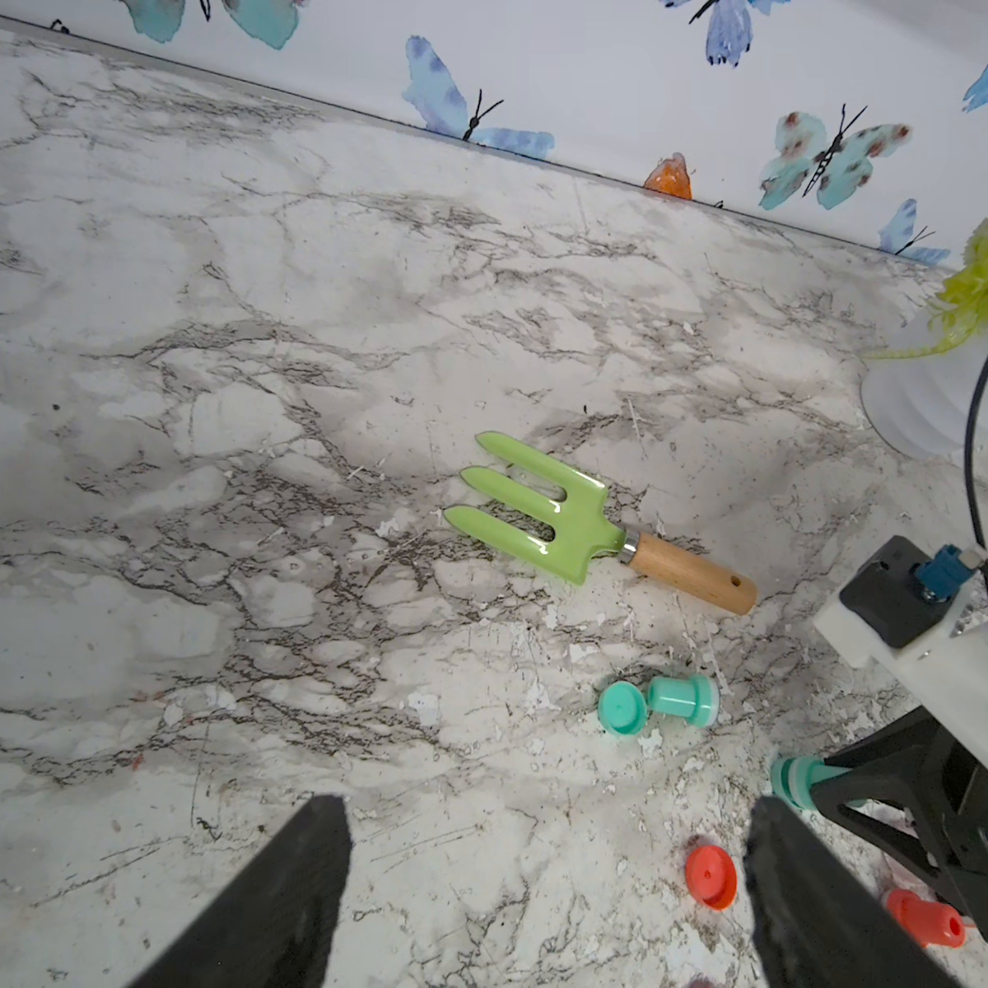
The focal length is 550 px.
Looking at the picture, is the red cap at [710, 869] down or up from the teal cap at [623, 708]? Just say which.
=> down
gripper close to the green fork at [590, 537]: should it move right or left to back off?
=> left
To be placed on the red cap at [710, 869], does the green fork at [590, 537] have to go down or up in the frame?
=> down
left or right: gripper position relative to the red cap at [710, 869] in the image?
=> left
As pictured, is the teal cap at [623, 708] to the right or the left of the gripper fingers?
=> right
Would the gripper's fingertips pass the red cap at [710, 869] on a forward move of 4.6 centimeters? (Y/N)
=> N
